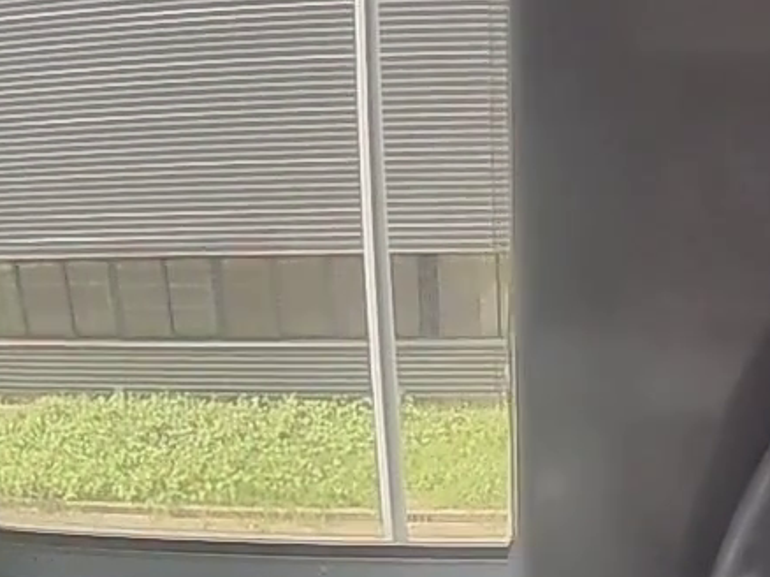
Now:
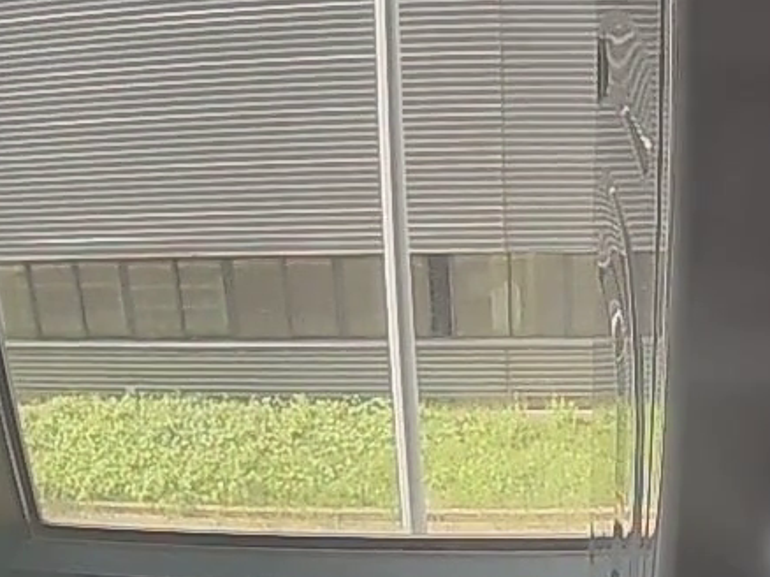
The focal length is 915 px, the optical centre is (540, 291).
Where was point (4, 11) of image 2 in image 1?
out of view
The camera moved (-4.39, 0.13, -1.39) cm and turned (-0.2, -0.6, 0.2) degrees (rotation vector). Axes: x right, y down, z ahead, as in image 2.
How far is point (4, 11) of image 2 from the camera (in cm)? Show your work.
In image 1: out of view, so can't triangulate
Depth by eye ≈ 90.2 cm
